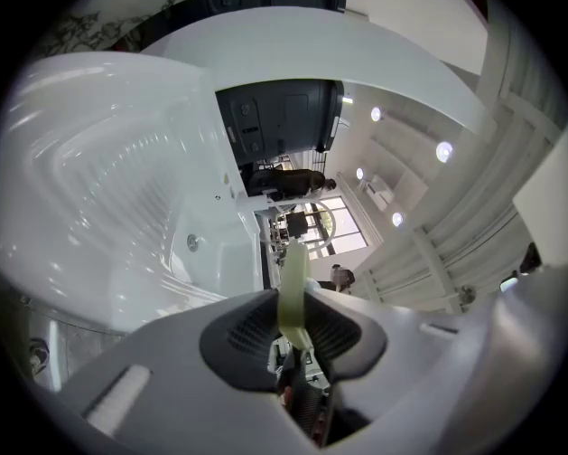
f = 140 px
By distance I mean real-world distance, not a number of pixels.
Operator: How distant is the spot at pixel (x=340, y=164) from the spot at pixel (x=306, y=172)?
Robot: 5.72 m.
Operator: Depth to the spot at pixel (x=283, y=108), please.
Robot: 0.53 m.
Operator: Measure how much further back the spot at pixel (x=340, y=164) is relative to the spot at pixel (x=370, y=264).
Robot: 3.05 m.
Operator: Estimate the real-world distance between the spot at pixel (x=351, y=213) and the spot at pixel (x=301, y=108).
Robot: 6.09 m.
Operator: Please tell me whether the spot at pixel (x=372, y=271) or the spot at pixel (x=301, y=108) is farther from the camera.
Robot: The spot at pixel (x=372, y=271).
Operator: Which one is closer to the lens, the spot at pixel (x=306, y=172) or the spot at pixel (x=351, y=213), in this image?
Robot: The spot at pixel (x=306, y=172).
